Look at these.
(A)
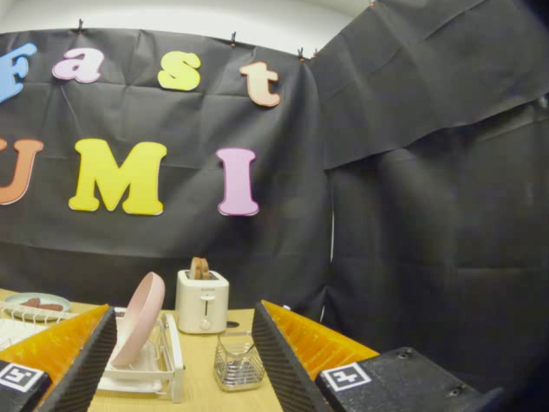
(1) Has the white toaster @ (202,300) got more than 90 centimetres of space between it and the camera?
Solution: no
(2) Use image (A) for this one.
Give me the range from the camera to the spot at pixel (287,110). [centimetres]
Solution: around 123.4 centimetres
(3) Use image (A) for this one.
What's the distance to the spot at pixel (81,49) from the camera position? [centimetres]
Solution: around 81.2 centimetres
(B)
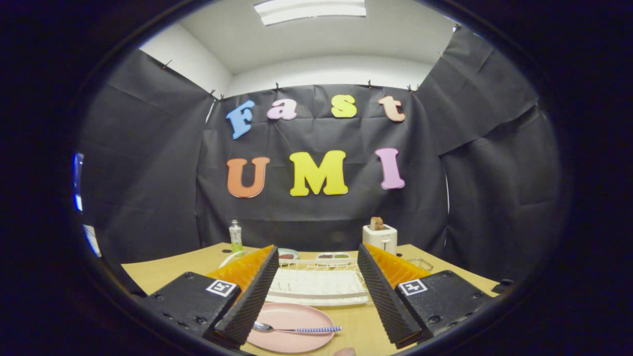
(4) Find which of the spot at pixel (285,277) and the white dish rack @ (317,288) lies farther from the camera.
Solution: the spot at pixel (285,277)
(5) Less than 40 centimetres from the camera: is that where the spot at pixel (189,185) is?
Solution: no
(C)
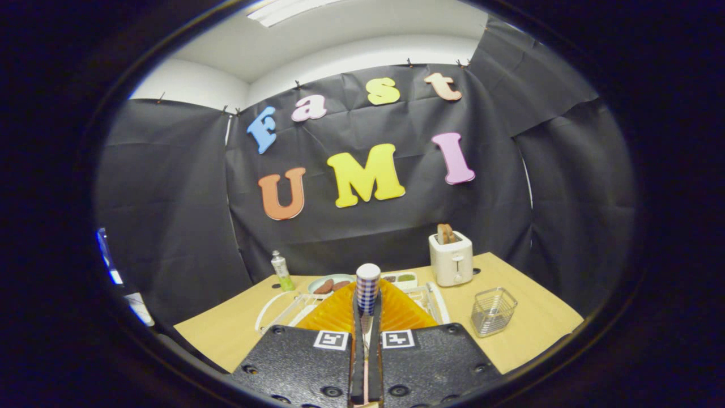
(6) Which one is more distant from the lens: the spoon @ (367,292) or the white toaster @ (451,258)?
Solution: the white toaster
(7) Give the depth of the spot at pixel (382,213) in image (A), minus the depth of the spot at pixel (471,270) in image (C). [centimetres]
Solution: 47.6 centimetres
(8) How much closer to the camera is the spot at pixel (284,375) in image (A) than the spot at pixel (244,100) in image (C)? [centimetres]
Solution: 110.8 centimetres
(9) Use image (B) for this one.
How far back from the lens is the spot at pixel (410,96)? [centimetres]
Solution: around 108.2 centimetres
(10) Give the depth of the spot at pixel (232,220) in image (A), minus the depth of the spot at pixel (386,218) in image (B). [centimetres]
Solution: 15.0 centimetres
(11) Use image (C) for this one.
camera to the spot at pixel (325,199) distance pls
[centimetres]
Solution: around 90.6 centimetres
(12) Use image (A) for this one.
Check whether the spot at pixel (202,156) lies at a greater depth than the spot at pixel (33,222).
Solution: yes
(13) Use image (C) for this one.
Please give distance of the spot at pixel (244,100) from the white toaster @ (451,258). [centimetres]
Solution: around 222.0 centimetres
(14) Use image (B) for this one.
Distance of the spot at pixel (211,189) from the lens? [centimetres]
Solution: around 97.0 centimetres
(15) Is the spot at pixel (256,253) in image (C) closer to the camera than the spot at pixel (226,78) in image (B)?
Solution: yes
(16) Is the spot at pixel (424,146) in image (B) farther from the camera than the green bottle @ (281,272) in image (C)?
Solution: yes
